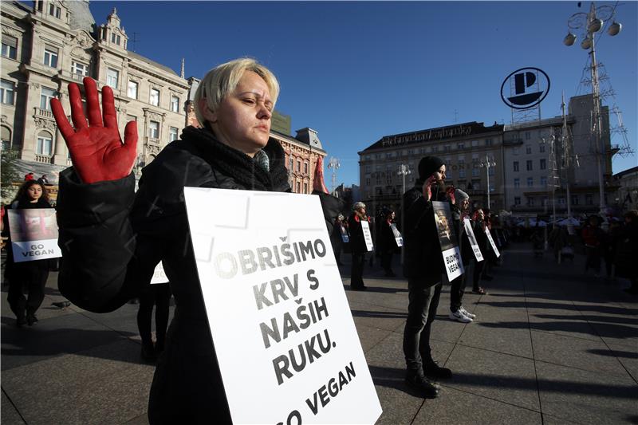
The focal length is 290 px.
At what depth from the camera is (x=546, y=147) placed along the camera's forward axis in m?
49.7

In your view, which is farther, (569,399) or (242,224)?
(569,399)

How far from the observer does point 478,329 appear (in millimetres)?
4262

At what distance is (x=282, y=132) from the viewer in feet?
150

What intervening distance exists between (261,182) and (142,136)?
101ft

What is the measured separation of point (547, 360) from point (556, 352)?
34 centimetres

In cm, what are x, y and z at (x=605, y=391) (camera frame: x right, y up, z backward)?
(265, -166, -268)

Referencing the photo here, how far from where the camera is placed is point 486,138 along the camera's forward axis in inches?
2199

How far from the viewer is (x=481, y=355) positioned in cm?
339

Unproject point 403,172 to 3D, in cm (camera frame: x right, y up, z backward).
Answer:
(904, 424, -3089)

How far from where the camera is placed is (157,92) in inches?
1164

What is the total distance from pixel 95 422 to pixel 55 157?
91.9ft

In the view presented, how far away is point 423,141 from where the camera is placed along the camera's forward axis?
62.2m

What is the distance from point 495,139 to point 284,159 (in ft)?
213

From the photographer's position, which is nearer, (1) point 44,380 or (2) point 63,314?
(1) point 44,380

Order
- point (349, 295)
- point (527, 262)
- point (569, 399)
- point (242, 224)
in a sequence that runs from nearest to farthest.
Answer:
point (242, 224) < point (569, 399) < point (349, 295) < point (527, 262)

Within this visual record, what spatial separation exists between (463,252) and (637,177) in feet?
218

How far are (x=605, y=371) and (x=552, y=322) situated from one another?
1.71 meters

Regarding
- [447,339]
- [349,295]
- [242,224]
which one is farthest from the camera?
[349,295]

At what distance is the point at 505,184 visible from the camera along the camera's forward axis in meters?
53.8

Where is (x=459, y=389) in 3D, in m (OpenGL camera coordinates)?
(1.30, -1.63, -2.68)

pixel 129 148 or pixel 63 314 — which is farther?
pixel 63 314

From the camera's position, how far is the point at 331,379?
1.05 meters
